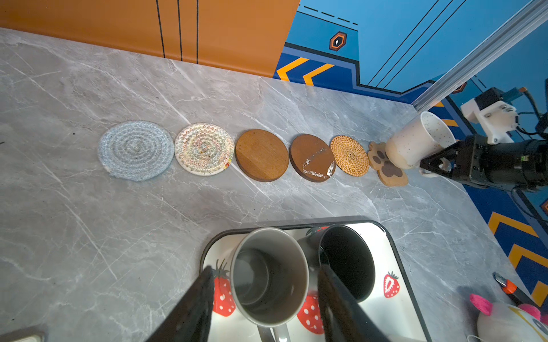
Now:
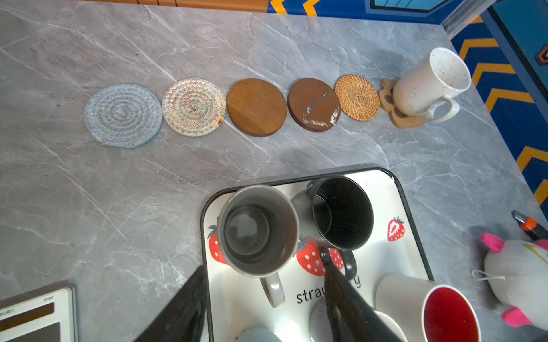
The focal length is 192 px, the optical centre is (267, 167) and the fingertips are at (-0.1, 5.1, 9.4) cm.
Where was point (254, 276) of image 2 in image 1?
[261, 326]
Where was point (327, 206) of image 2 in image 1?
[325, 255]
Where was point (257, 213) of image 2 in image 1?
[257, 258]
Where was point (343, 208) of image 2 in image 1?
[343, 258]
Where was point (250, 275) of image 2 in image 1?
[259, 323]
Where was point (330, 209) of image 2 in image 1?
[328, 258]
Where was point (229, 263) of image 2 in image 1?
[239, 307]
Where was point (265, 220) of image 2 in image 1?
[265, 267]
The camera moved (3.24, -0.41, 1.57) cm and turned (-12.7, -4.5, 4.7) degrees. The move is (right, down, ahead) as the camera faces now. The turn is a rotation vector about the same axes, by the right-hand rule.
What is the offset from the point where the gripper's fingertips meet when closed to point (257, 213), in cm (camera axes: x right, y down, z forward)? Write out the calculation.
In image 1: (257, 258)
Lens distortion: small
Without the rotation = (257, 258) rotated by (12.7, 4.5, -4.7) degrees = (278, 210)
Shift in x = 278 - 257 = 21 px
Pixels from centre = 278 - 267 = 11 px
Depth = (focal length × move right - pixels from centre × move ahead) / shift = (192 × 3.24 - 11 × 1.57) / 21 = (622.08 - 17.27) / 21 = 604.81 / 21 = 28.8 cm
Right of the camera ≈ -1.5 cm
Down from the camera ≈ 6.4 cm
From the fingertips = (right, down, depth) - fingertips = (-1.5, 6.4, 28.8) - (-0.1, 5.1, 9.4) = (-1.4, 1.3, 19.4) cm
Between the fingers? no
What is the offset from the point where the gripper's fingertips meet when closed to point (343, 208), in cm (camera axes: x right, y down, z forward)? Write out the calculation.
In image 1: (343, 258)
Lens distortion: small
Without the rotation = (343, 258) rotated by (12.7, 4.5, -4.7) degrees = (360, 206)
Shift in x = 360 - 343 = 17 px
Pixels from centre = 360 - 267 = 93 px
Depth = (focal length × move right - pixels from centre × move ahead) / shift = (192 × 3.24 - 93 × 1.57) / 17 = (622.08 - 146.01) / 17 = 476.07 / 17 = 28.0 cm
Right of the camera ≈ 11.1 cm
Down from the camera ≈ 5.6 cm
From the fingertips = (right, down, depth) - fingertips = (11.1, 5.6, 28.0) - (-0.1, 5.1, 9.4) = (11.2, 0.5, 18.6) cm
Between the fingers? no
